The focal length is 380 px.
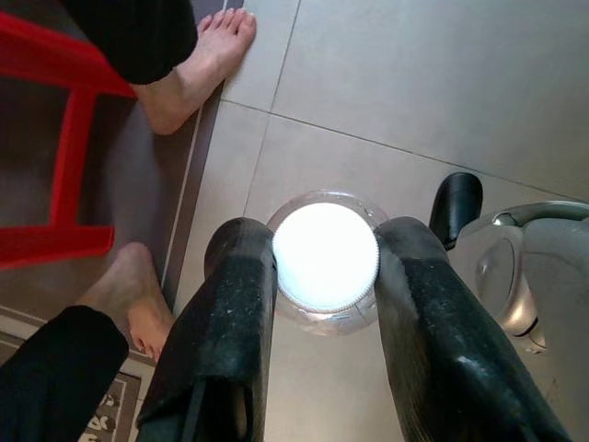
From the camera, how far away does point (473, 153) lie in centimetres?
59.9

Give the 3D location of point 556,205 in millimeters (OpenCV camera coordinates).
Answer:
(189, -10, 273)

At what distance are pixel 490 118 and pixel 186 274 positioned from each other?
0.57 m

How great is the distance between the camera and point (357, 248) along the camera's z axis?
9.2 centimetres

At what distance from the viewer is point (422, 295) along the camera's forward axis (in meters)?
0.07

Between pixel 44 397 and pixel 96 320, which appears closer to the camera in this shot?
pixel 44 397

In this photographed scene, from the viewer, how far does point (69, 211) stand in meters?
0.56

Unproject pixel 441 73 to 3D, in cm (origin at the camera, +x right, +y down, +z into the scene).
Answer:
(22.6, -23.2, 59.1)

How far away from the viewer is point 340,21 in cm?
60.1

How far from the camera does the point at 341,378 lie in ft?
2.21

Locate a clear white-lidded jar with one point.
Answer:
(324, 254)

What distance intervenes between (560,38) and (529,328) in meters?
0.52

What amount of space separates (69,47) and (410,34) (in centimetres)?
48.9

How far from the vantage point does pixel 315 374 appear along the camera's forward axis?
2.219ft

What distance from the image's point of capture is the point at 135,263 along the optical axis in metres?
0.62

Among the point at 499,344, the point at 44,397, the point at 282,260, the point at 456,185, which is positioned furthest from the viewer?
the point at 456,185

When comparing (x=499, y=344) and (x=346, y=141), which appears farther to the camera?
(x=346, y=141)

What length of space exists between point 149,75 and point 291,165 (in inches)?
10.79
